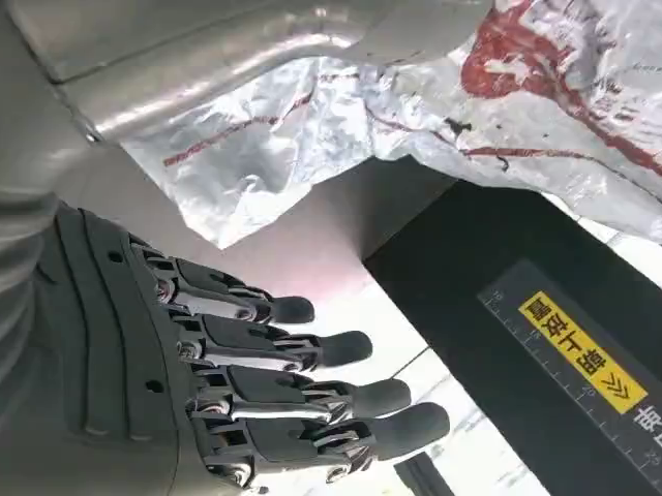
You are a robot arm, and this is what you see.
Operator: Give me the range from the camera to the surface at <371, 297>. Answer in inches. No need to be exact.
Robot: The depth is 18 in.
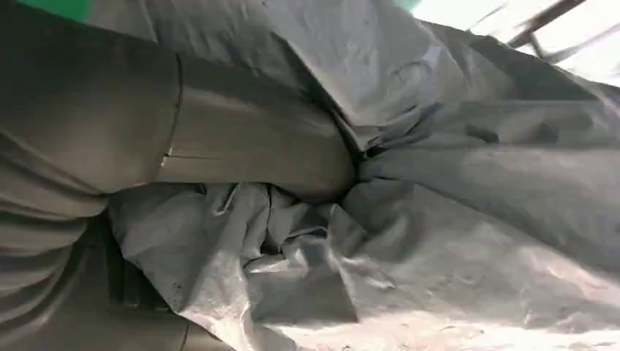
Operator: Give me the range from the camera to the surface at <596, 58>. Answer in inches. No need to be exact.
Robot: The depth is 67 in.
